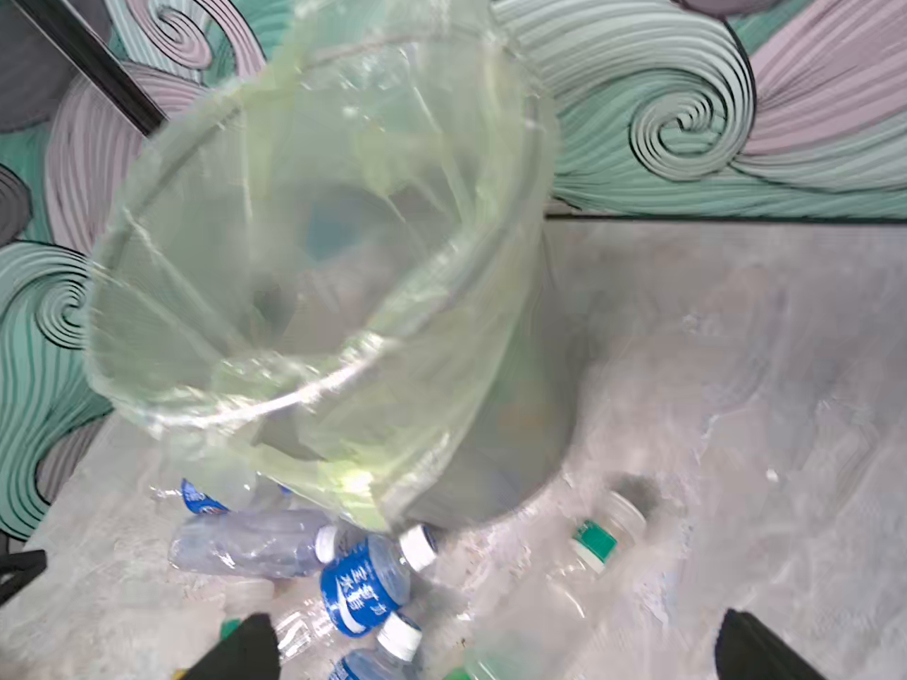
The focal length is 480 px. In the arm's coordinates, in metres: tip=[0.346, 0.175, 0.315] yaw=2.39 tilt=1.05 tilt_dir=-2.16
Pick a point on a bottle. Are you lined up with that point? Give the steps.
Bottle: at (528, 640)
Going straight down, the gripper lands at: (606, 676)
Offset right in the picture: about -0.057 m
Offset up in the picture: about 0.023 m
Picture right, in the arm's axes = (cos(yaw), sin(yaw)) = (cos(2.39), sin(2.39)) = (-0.731, 0.683)
Picture up, in the arm's axes = (-sin(yaw), cos(yaw)) = (-0.683, -0.731)
Move = offset right * picture right + offset up * picture up = -0.057 * (-0.731, 0.683) + 0.023 * (-0.683, -0.731) = (0.026, -0.056) m
Goal = tip + move = (0.346, 0.175) + (0.026, -0.056) = (0.372, 0.119) m
Distance to move = sqrt(0.026^2 + (-0.056)^2) = 0.062 m
Lined up (within 0.02 m)? 0.062 >= 0.02, so no
